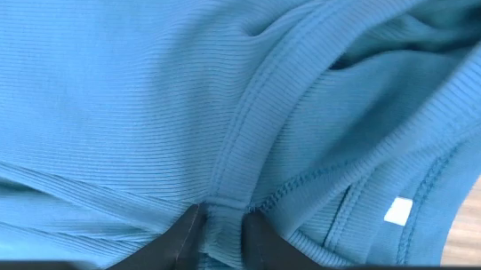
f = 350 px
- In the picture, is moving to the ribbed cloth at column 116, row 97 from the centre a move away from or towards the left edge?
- Towards.
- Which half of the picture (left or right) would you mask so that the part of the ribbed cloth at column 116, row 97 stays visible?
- Right.
